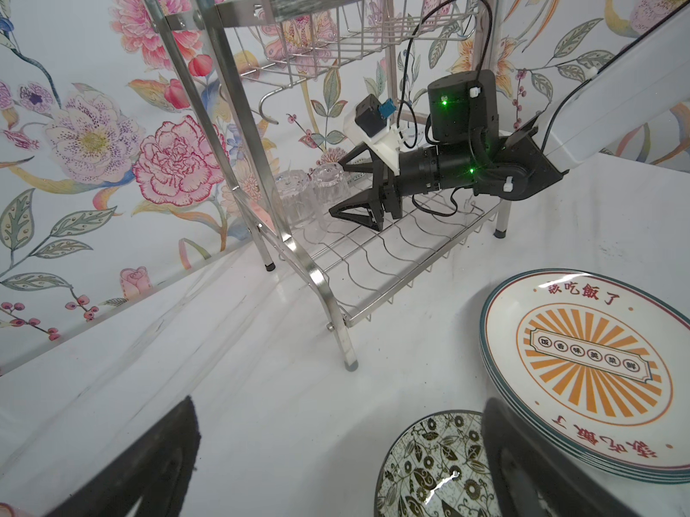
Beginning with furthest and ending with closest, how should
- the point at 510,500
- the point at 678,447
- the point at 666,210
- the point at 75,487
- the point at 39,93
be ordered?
the point at 666,210
the point at 39,93
the point at 75,487
the point at 678,447
the point at 510,500

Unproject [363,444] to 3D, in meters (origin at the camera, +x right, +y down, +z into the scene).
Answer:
(0.018, 0.173, 0.296)

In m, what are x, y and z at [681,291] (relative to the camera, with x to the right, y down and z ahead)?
(0.401, 0.037, 0.354)

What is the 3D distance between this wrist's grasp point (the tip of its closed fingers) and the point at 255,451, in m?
0.269

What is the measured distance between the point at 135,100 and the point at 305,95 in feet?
0.939

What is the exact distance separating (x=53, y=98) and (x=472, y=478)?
24.10 inches

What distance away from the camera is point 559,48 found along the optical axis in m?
0.626

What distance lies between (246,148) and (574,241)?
47.2 centimetres

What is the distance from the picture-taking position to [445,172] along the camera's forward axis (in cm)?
37.1

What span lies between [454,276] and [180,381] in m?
0.396

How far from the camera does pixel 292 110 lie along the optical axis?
22.26 inches

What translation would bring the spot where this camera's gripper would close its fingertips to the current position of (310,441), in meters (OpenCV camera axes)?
(-0.034, 0.129, 0.210)

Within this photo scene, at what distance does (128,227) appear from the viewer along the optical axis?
1.592 feet

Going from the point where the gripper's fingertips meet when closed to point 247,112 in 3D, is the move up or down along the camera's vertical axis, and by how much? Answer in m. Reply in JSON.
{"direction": "up", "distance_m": 0.155}

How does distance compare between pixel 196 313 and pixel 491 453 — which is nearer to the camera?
pixel 491 453

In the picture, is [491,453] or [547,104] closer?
[491,453]

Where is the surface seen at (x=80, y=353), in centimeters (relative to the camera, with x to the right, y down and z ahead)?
(-40.0, 13.3, 43.6)

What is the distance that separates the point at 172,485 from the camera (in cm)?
8.3

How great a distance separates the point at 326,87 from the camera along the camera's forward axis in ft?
1.917

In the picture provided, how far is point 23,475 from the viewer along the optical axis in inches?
12.76

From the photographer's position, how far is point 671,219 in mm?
436

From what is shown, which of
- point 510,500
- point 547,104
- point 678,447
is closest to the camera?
point 510,500

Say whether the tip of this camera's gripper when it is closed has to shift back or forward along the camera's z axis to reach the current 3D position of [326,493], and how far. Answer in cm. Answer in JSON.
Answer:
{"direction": "forward", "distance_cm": 17.7}

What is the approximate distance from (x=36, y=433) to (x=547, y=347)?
60.7 cm

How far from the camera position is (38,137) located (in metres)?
0.379

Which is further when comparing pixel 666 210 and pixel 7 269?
pixel 666 210

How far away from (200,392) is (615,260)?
0.569 metres
